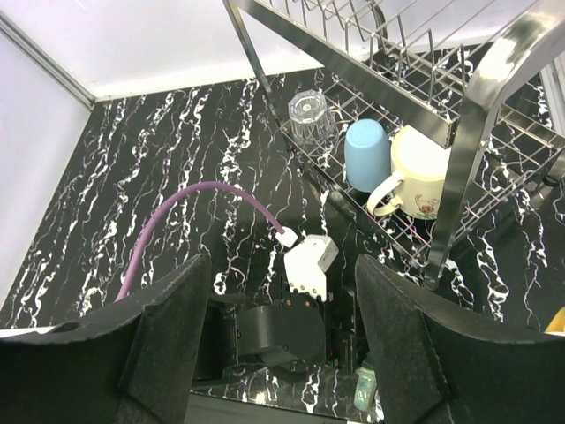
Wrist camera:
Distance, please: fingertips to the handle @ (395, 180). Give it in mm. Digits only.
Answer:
349
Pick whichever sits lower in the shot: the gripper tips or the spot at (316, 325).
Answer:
the spot at (316, 325)
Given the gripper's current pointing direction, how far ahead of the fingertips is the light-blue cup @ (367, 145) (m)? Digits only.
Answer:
0.307
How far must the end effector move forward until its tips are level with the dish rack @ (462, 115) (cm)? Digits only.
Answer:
10.5
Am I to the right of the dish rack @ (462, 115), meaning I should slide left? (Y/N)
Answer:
N
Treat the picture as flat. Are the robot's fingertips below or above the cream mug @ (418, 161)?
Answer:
below
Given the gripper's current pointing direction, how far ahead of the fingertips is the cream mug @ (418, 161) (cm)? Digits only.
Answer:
25.7
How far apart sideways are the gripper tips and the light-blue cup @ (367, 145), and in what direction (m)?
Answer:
right by 0.118
